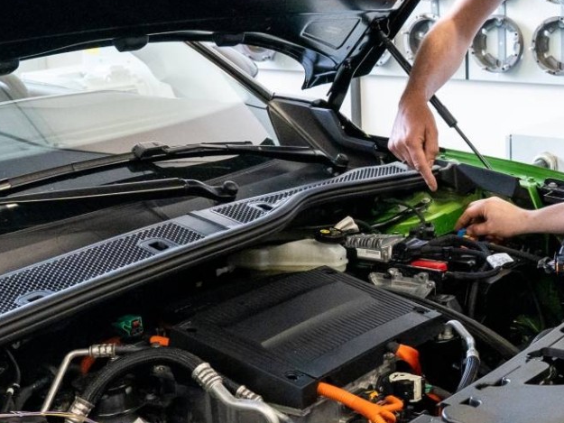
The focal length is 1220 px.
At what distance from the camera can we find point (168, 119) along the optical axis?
2.75 metres

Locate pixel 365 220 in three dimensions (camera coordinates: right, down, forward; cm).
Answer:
(17, 2, 255)

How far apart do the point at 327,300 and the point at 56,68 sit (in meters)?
0.92

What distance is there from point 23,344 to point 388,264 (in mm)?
693

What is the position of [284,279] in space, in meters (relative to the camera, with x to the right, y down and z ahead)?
(0.01, 0.12, 2.20)

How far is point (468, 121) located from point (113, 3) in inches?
140

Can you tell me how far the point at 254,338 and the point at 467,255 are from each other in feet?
1.67

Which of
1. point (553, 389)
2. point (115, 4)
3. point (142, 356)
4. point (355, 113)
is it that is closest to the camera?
point (553, 389)

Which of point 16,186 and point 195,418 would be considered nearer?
point 195,418

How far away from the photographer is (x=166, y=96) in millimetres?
2839

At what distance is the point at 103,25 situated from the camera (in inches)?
91.7

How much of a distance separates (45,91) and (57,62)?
0.22 feet

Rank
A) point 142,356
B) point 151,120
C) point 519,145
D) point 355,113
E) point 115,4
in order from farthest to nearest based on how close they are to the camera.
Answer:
1. point 355,113
2. point 519,145
3. point 151,120
4. point 115,4
5. point 142,356

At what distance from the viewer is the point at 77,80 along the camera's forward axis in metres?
2.73

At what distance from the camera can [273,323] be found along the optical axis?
201cm

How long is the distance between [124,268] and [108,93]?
34.1 inches

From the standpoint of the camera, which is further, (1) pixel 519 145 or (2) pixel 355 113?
(2) pixel 355 113

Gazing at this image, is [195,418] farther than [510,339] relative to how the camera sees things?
No

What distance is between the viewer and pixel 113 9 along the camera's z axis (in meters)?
2.30

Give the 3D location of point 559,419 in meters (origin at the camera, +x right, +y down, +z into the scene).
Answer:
(0.34, 0.26, 1.49)

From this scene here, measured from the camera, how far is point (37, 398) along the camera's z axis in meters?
1.91

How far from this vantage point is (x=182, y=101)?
2.84 meters

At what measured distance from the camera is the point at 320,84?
9.83 ft
